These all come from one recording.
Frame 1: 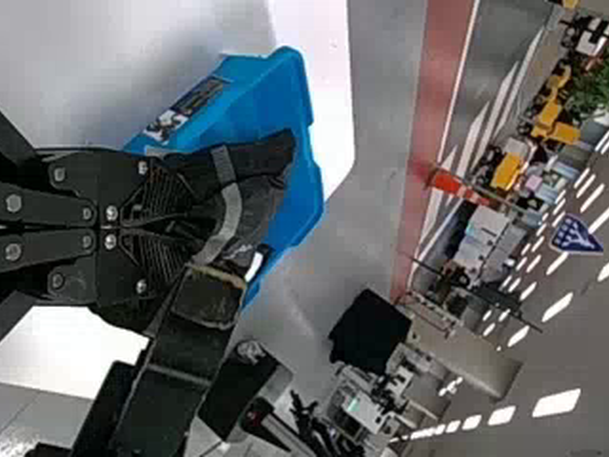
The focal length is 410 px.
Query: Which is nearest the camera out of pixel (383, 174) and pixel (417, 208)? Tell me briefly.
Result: Pixel (383, 174) sits closer.
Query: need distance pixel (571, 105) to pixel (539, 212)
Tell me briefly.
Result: Roughly 2.57 m.
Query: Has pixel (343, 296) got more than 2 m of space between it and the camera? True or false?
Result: true
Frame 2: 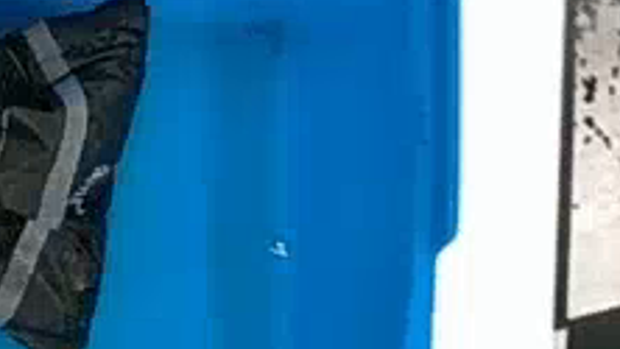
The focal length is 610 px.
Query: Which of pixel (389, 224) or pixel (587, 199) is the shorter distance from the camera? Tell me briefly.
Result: The closer one is pixel (389, 224).
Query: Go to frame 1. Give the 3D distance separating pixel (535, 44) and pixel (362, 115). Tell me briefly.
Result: Approximately 5.15 m.
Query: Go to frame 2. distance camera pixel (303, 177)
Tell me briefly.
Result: I'd say 0.27 m.
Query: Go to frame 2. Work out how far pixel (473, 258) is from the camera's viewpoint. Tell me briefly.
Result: Its depth is about 0.36 m.
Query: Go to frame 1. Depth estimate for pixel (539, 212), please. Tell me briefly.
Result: 9.87 m.
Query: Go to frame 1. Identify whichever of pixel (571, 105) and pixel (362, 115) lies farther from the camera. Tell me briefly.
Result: I'd go with pixel (571, 105).
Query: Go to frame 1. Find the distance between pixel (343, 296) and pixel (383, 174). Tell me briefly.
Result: Looks like 1.62 m.
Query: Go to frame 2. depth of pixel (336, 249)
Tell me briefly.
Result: I'd say 0.26 m.
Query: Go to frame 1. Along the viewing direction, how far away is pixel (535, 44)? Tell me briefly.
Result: 6.14 m, roughly.
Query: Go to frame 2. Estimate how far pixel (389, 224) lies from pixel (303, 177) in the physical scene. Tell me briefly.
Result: The distance is about 0.05 m.
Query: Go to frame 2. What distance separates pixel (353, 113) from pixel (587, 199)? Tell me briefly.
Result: About 1.73 m apart.
